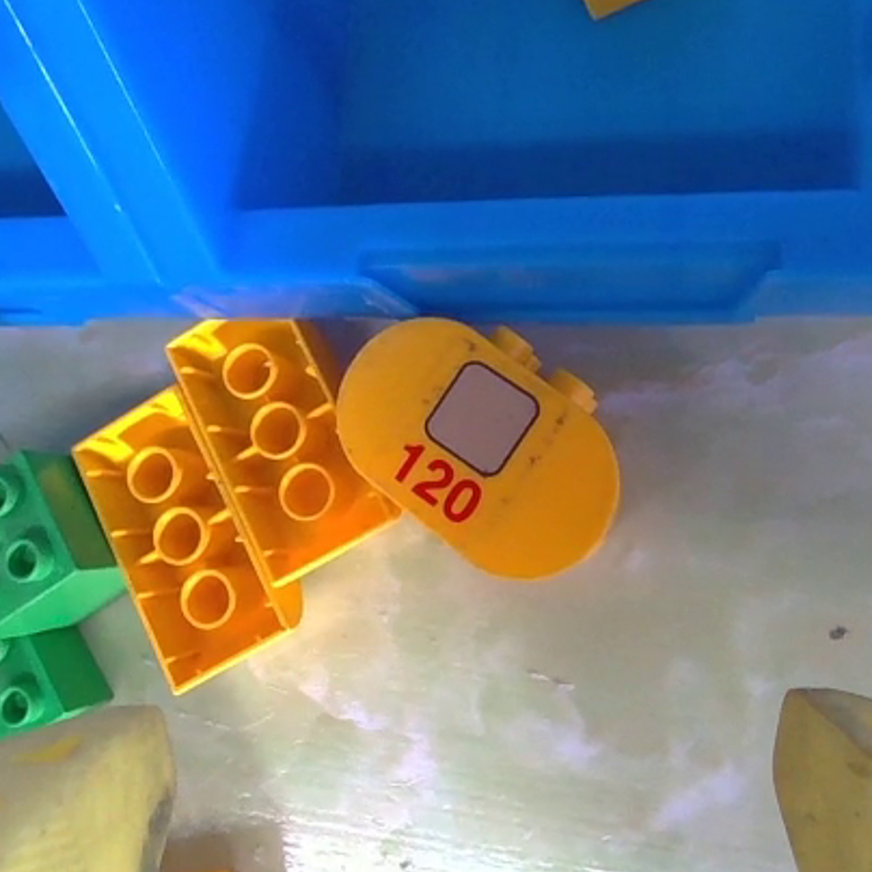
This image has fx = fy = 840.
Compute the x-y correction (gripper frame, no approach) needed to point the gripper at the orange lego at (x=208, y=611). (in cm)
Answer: 5.9 cm to the left, then 5.1 cm down
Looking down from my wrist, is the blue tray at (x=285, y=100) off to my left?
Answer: yep
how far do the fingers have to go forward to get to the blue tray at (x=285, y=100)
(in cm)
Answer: 12.7 cm
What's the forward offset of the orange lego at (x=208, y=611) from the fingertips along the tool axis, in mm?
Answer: 86 mm
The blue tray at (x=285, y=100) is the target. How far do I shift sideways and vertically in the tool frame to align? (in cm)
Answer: 4.0 cm to the left, then 5.7 cm up
